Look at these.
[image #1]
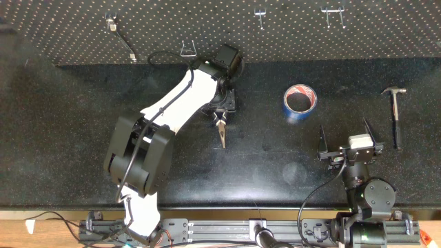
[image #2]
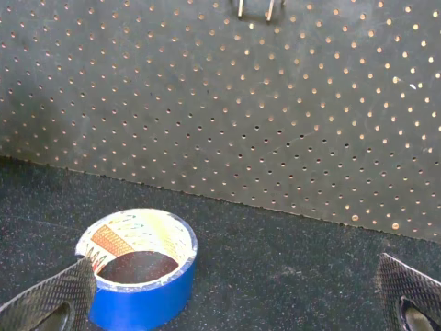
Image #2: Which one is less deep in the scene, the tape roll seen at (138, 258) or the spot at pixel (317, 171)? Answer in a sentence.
In the comparison between the tape roll seen at (138, 258) and the spot at pixel (317, 171), the closer to the camera is the tape roll seen at (138, 258).
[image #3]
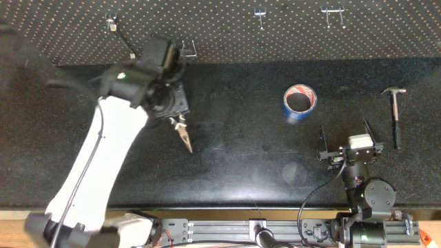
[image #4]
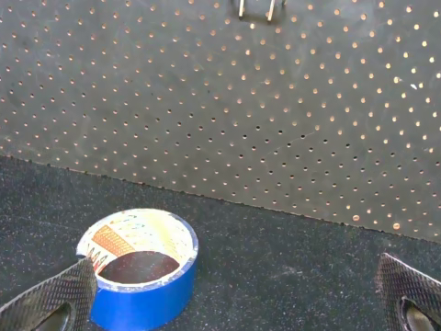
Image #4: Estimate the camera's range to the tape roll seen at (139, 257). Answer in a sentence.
From the lens, the tape roll seen at (139, 257) is about 29.2 centimeters away.
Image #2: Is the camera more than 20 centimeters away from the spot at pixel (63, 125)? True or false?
true
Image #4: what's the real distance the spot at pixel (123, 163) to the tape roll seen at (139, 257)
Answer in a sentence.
The distance from the spot at pixel (123, 163) to the tape roll seen at (139, 257) is 13.9 centimeters.
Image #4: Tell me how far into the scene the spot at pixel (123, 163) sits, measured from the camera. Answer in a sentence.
The range from the camera to the spot at pixel (123, 163) is 38.6 centimeters.
